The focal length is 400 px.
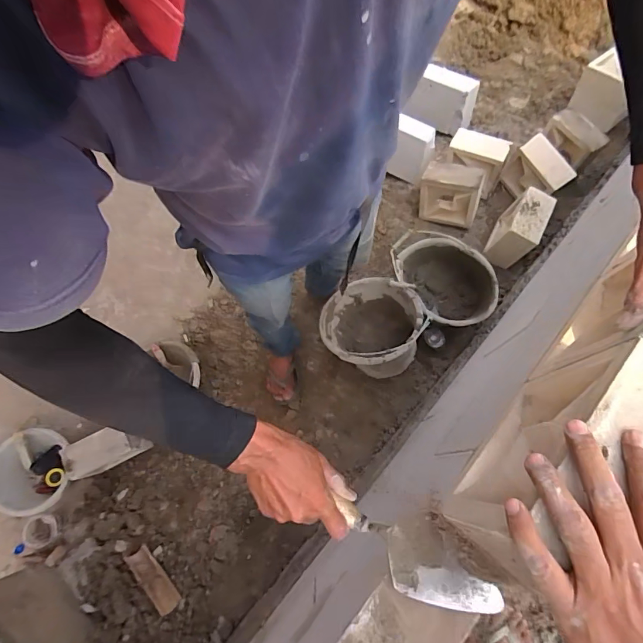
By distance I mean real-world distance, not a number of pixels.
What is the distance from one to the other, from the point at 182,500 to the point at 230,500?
13.8 centimetres

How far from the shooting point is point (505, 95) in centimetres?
167.2

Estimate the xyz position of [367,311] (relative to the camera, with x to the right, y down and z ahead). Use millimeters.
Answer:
(146, -31, 1279)

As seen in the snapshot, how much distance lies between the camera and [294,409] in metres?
1.252

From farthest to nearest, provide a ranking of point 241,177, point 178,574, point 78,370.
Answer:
1. point 178,574
2. point 78,370
3. point 241,177

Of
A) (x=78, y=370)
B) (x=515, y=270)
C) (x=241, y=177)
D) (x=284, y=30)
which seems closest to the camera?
(x=284, y=30)

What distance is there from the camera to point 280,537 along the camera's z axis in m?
1.107

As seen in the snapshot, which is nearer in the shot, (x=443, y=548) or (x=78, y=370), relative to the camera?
(x=78, y=370)

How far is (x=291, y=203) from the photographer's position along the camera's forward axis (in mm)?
431

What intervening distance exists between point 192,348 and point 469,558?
4.008 feet

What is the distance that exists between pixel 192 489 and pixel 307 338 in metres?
0.595

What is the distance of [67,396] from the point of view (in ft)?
1.176

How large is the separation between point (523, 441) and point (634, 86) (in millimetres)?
344

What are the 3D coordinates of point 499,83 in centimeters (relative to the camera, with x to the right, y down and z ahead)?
(74.5, -99.8, 169.1)

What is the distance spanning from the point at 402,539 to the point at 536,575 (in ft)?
0.659

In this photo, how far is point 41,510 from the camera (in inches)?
46.50

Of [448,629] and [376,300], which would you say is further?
[376,300]

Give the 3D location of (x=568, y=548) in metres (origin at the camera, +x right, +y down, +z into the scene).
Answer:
(0.162, 0.149, 0.265)

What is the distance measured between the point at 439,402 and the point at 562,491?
0.771 meters

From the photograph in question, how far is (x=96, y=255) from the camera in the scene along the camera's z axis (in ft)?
1.034

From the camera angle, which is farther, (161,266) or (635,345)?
(161,266)

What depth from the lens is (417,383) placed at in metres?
1.230

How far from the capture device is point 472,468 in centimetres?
46.4
